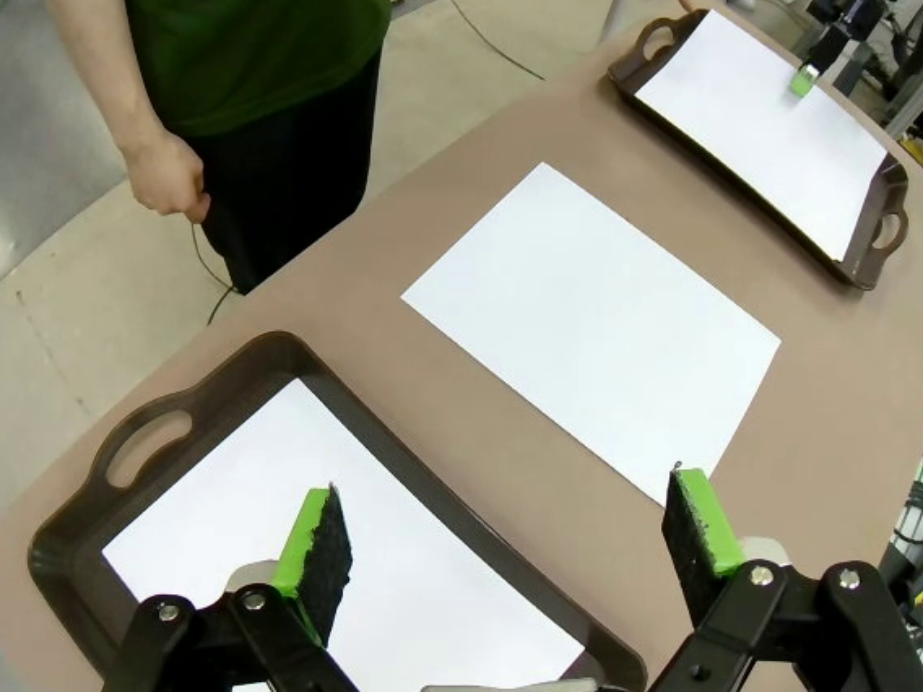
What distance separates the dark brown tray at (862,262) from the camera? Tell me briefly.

22.9 inches, roughly.

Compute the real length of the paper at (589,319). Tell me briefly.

I'd say 11.7 inches.

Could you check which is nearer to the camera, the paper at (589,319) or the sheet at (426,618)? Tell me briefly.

The sheet is nearer.

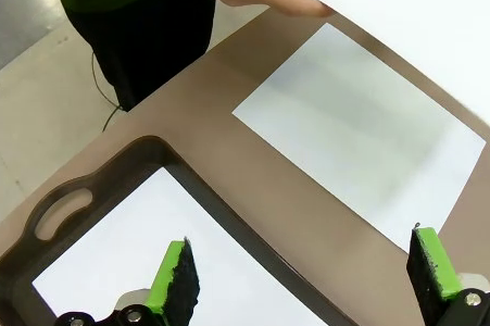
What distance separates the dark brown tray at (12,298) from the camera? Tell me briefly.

13.2 inches, roughly.

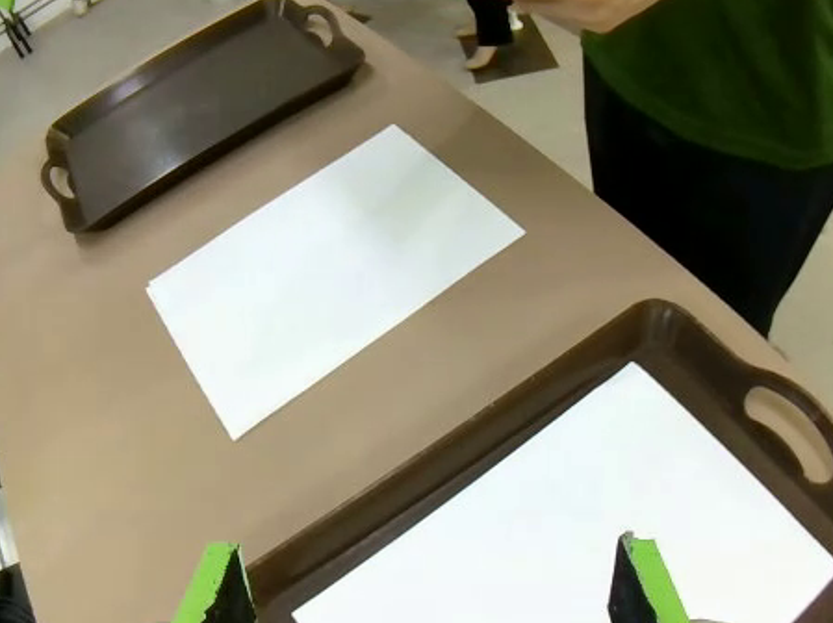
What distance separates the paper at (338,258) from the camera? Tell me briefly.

23.0 inches, roughly.

